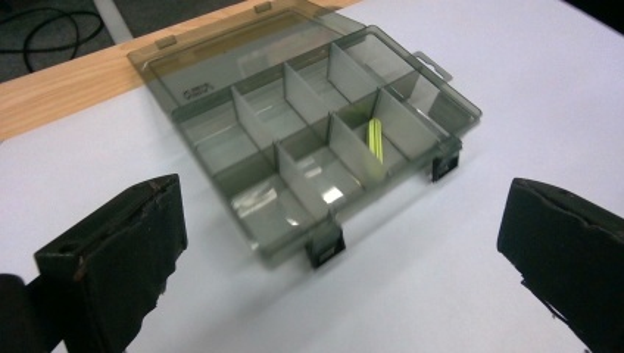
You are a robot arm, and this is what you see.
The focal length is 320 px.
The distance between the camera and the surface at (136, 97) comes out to 28.4 cm.
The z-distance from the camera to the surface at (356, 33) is 28.7 cm.
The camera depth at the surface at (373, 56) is 29.7 cm.
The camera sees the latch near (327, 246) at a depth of 20.5 cm.
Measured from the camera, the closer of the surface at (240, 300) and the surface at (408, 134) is the surface at (240, 300).
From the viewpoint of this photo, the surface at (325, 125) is 24.1 cm away.
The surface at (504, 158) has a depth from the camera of 27.3 cm.
